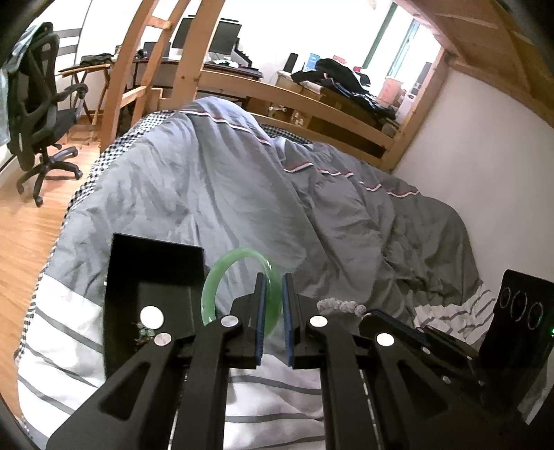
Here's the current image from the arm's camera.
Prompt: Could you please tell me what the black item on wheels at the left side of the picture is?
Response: It is an office chair.

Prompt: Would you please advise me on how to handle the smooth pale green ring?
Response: Grip it gently by its rim and avoid squeezing or dropping it, as it may be brittle.

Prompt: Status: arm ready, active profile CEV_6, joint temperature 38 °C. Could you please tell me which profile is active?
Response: CEV_6

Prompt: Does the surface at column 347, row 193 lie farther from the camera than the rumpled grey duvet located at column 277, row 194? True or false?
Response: true

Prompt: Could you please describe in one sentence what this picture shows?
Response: A black robot gripper is held over a bed with grey and striped bedding, where a black box-like object and a green ring can be seen, with an office chair and a cluttered desk area in the background.

